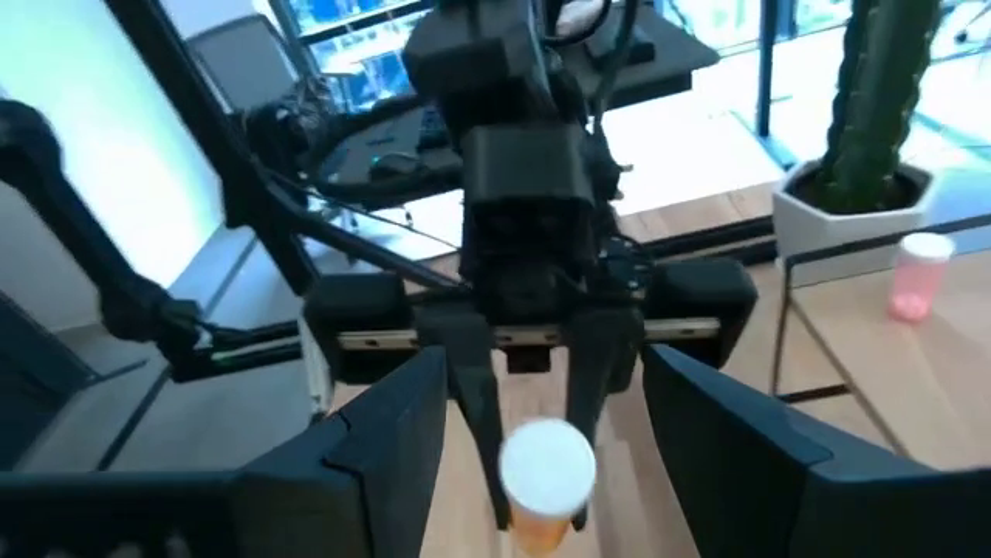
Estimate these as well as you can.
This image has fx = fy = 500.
- Planning a pinch grasp: is the pink bottle narrower than the 7 cm finger gap? True or false?
= true
- depth from camera for the pink bottle
Use cm. A rough figure will do. Number only.
= 33
- Quick question, how long is the pink bottle? Use cm. A rough figure will do. Number only.
= 7
